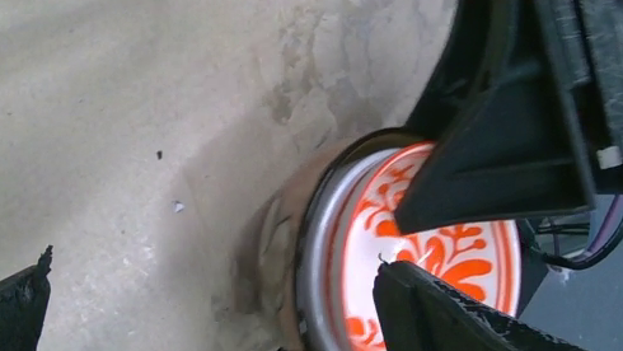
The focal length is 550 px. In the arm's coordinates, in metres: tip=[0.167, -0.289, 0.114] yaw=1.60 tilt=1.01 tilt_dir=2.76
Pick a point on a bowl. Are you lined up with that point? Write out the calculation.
Bowl: at (465, 254)
Where the gripper would land if it went straight down: (97, 250)
Gap right in the picture ≈ 0.157 m
Gap up in the picture ≈ -0.003 m
Picture right, in the arm's axes = (cos(yaw), sin(yaw)) = (cos(1.60), sin(1.60)) = (-0.029, 1.000)
Picture up, in the arm's axes = (-sin(yaw), cos(yaw)) = (-1.000, -0.029)
Move = gap right × picture right + gap up × picture up = 0.157 × (-0.029, 1.000) + (-0.003) × (-1.000, -0.029) = (-0.002, 0.157) m
Target = tip + move = (0.167, -0.289) + (-0.002, 0.157) = (0.165, -0.132) m
Length of the move = √((-0.002)² + 0.157²) = 0.157 m
Lined up (within 0.02 m)? 0.157 ≥ 0.02, so no
